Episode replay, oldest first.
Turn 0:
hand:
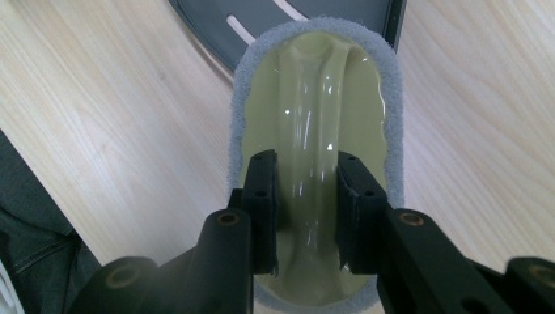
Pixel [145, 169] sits ten inches from the camera.
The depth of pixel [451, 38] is nine inches.
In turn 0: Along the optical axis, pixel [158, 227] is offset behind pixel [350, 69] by six inches.
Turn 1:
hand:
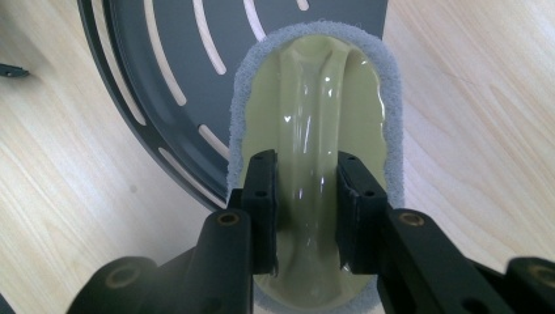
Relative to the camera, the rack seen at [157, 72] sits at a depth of nine inches.
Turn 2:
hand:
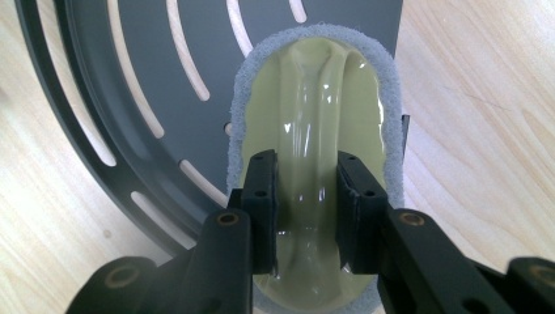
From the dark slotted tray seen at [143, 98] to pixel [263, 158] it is five inches.
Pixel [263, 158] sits four inches from the camera.
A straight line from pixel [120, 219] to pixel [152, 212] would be one inch long.
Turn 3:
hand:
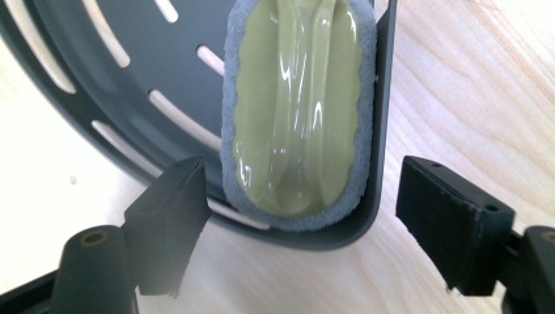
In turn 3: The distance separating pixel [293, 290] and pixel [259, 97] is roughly five inches.
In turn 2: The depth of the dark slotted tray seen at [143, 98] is eight inches.
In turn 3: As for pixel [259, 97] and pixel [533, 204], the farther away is pixel [533, 204].
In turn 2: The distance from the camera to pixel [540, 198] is seven inches.
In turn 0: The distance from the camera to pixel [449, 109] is nine inches.
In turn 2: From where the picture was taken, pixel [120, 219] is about eight inches away.
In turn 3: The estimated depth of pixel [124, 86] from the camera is seven inches.
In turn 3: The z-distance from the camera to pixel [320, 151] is five inches.
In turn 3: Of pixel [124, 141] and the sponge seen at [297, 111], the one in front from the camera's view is the sponge seen at [297, 111].
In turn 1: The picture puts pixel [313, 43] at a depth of four inches.
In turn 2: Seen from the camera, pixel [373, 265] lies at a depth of three inches.
